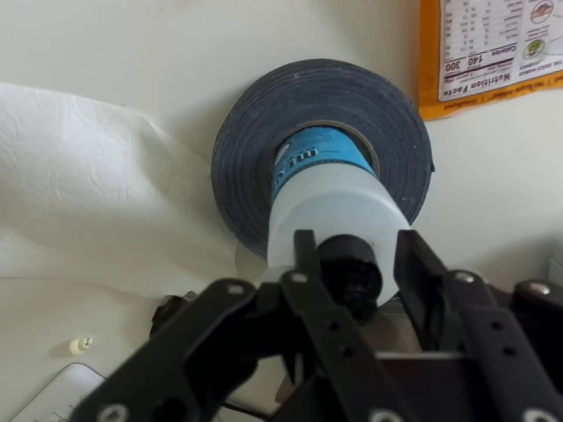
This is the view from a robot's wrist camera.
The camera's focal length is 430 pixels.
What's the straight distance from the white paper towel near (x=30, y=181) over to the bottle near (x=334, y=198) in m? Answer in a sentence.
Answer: That's roughly 0.271 m.
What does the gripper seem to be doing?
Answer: It seems to be picking up or putting down a bottle at the center of a roll of tape.
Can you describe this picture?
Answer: A black gripper is at a whitish bottle with a blue label, which is at the middle of a dark roll of tape on a white surface, with a white paper towel to the left and part of an orange food package at the top right.
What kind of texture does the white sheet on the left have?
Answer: An embossed pattern
